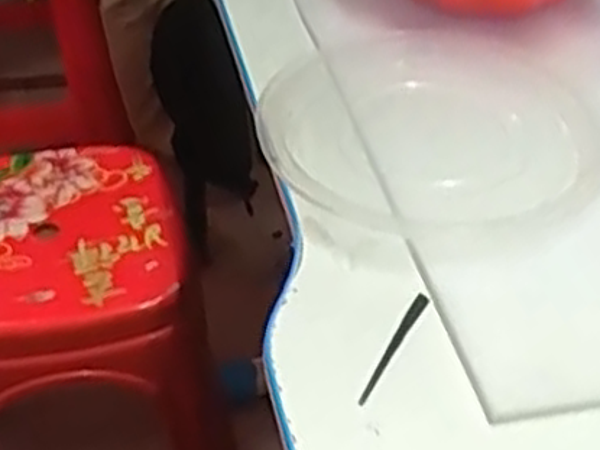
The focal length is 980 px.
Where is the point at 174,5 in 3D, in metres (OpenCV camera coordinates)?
(-0.171, -0.297, 1.333)

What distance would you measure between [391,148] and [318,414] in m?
0.224

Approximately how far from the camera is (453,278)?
23.30 inches

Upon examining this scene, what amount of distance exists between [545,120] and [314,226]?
0.176m

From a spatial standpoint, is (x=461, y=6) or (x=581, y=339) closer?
(x=581, y=339)

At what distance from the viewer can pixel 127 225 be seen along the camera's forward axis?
0.951 m

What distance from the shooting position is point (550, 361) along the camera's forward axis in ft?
1.804

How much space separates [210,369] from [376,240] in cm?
38.9

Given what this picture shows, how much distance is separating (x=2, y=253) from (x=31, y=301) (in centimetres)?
7.5

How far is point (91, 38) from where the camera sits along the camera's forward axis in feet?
4.767

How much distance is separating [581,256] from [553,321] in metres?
0.055

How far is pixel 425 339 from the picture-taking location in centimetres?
56.1

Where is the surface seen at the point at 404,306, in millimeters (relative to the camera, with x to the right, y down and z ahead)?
(61, 48, 578)

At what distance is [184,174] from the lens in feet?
4.891

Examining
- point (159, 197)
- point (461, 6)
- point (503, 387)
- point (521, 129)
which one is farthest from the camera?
point (159, 197)

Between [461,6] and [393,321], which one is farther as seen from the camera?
[461,6]

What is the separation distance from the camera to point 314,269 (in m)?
0.600

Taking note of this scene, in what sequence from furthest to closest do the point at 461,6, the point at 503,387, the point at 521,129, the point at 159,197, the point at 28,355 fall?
1. the point at 159,197
2. the point at 28,355
3. the point at 461,6
4. the point at 521,129
5. the point at 503,387

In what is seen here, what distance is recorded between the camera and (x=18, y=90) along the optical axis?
190.0 cm

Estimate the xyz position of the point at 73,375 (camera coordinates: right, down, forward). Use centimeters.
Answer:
(-20.7, 13.7, 88.2)

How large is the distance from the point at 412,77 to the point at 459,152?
0.258ft

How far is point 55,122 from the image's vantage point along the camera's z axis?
1625mm
